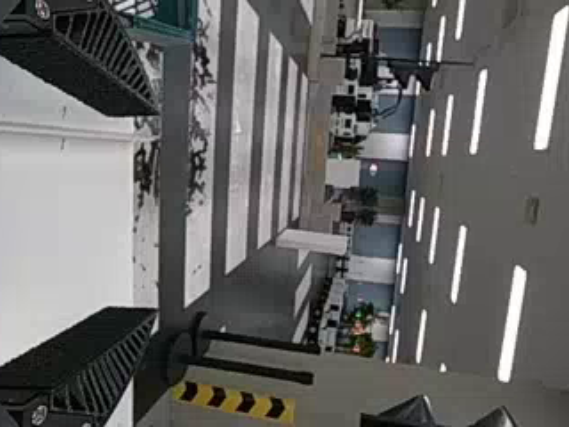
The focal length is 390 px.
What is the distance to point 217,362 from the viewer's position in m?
2.40

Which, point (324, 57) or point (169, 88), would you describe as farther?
point (324, 57)

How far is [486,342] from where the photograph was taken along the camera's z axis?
448.2cm

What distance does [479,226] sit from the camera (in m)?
5.27

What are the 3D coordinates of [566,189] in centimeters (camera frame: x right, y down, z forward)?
(228.9, -19.5, 304.8)

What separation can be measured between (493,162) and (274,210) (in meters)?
2.91

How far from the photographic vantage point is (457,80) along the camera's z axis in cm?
750.3

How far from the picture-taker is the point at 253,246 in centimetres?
399.5

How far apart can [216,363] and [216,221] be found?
1027mm

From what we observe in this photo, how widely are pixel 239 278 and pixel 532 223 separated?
9.327 feet

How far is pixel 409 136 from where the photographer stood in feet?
43.45

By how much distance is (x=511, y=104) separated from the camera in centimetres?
451.5

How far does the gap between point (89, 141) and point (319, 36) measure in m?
6.26

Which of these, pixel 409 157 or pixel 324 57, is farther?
pixel 409 157

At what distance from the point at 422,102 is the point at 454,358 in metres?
8.44

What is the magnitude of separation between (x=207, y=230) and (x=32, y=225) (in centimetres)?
238.9

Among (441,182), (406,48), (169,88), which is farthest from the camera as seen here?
(406,48)

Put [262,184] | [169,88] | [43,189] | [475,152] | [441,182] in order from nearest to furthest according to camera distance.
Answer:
[43,189] → [169,88] → [262,184] → [475,152] → [441,182]

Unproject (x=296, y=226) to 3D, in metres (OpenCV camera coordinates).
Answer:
(0.192, 0.216, 6.264)

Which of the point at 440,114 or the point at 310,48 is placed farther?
the point at 440,114

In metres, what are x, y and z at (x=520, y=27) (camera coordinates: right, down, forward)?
(2.802, -2.213, 4.465)

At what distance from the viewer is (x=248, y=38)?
3230 millimetres

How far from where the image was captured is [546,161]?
3442 millimetres
